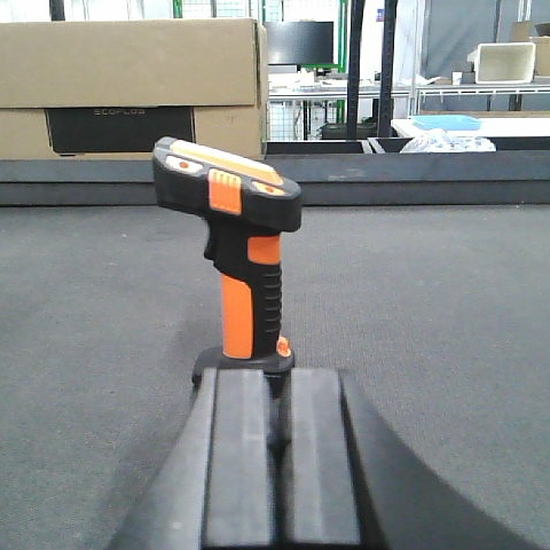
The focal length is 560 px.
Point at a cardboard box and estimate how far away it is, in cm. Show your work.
Position in the image: (71, 88)
Endpoints: (114, 22), (114, 157)
Span in the image = 157 - 22 = 135 px
True span: about 22.0 cm
Distance = focal length * true span / span in the image = 560 * 22.0 / 135 = 91.3 cm
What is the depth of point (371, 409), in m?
0.100
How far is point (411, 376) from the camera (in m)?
0.445
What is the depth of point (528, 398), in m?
0.414
